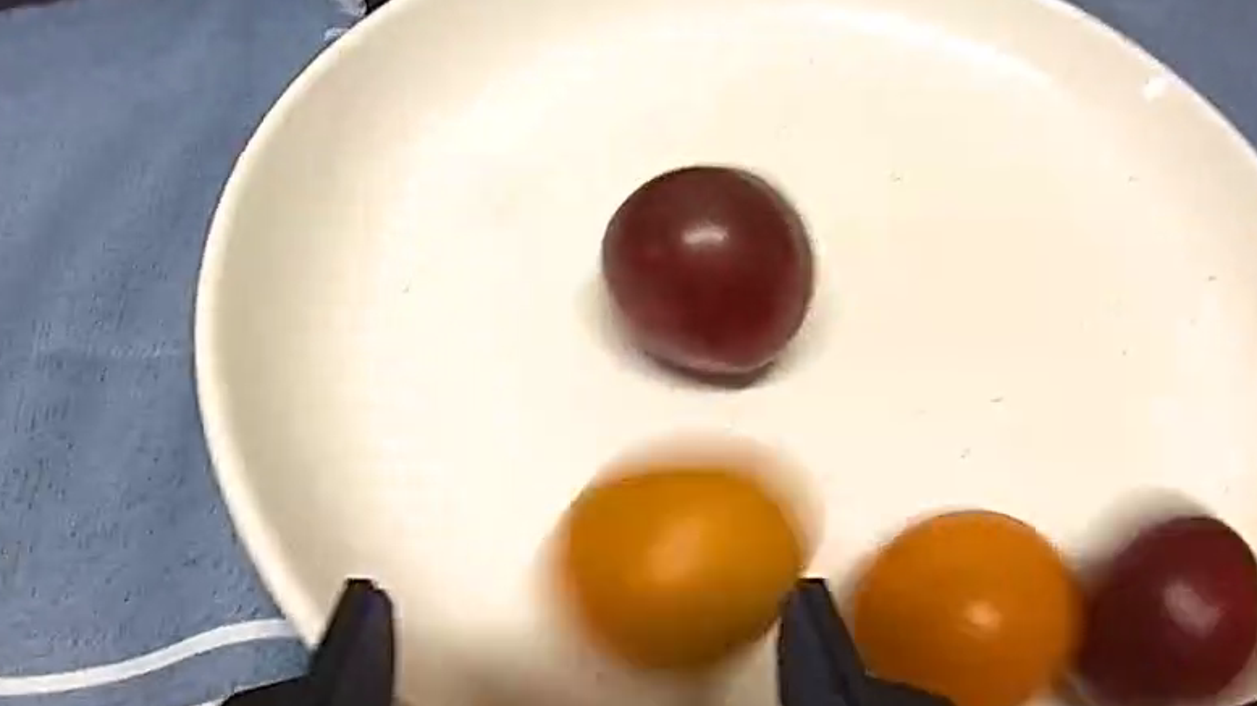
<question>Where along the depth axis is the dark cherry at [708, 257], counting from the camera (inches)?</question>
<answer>It's roughly 6.9 inches from the lens.</answer>
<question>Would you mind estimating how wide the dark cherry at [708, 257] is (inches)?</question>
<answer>I'd estimate 1.5 inches.</answer>
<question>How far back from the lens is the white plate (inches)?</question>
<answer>Estimated at 8.5 inches.</answer>
